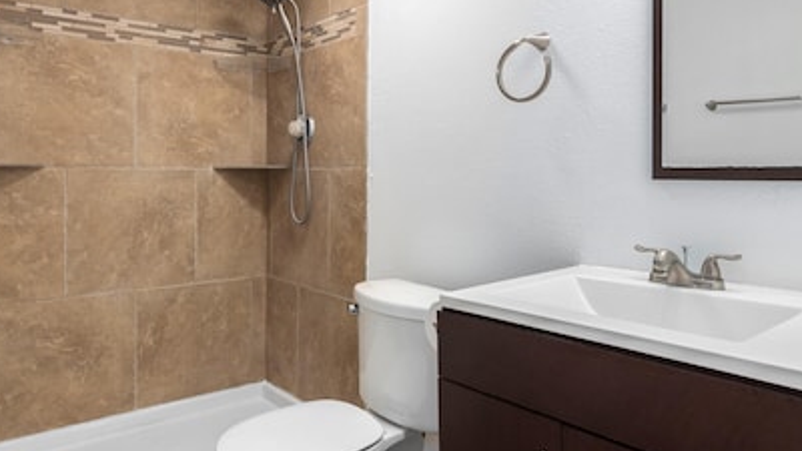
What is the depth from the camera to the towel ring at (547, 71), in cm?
163.6
